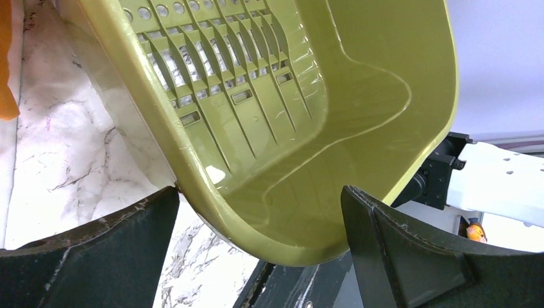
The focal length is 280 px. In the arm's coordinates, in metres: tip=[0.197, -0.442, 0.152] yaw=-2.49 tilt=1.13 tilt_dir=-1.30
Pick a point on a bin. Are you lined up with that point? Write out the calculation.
Bin: at (289, 94)
Spot straight below the gripper: (174, 191)
Error right in the image ≈ 0.102 m
Error up in the image ≈ 0.103 m
Image right, in the arm's axes = (cos(yaw), sin(yaw)) = (cos(-2.49), sin(-2.49)) = (-0.795, -0.606)
Image up, in the arm's axes = (-sin(yaw), cos(yaw)) = (0.606, -0.795)
Move = error right · image right + error up · image up = 0.102 · (-0.795, -0.606) + 0.103 · (0.606, -0.795) = (-0.019, -0.144) m
Goal = tip + move = (0.197, -0.442) + (-0.019, -0.144) = (0.178, -0.586) m
Distance to move = √((-0.019)² + (-0.144)²) = 0.145 m
Lined up (within 0.02 m)? 0.145 ≥ 0.02, so no
